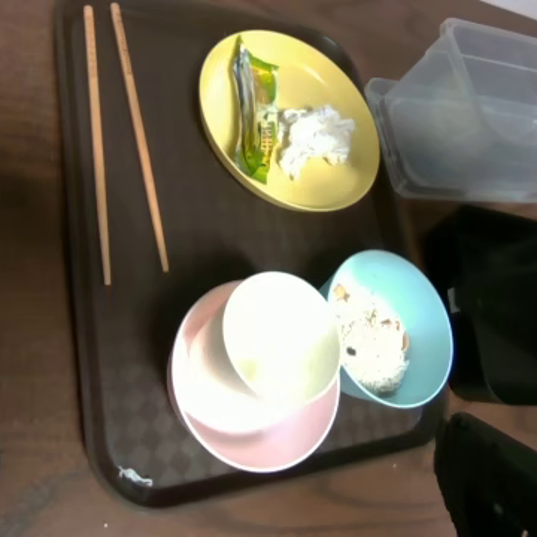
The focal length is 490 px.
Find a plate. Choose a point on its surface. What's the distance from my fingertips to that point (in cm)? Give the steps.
Where the fingertips would meet: pixel (208, 441), depth ≈ 9.5 cm
Plate: pixel (330, 187), depth ≈ 43.7 cm
Forward = object depth − fingertip depth = 43.7 − 9.5 = 34.2 cm
Right of the fingertips ≈ 10.7 cm
Down from the fingertips ≈ -10.8 cm
Straight-line distance = √(forward² + right² + down²) = √(34.2² + 10.7² + (-10.8)²) = 37.4 cm
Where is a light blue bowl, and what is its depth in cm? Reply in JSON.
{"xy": [376, 269], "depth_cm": 39.9}
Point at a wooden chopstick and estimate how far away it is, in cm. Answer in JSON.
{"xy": [151, 200], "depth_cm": 36.3}
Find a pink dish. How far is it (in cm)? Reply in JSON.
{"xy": [266, 449], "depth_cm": 30.8}
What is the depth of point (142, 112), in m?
0.39
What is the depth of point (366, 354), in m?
0.39
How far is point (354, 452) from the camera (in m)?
0.37
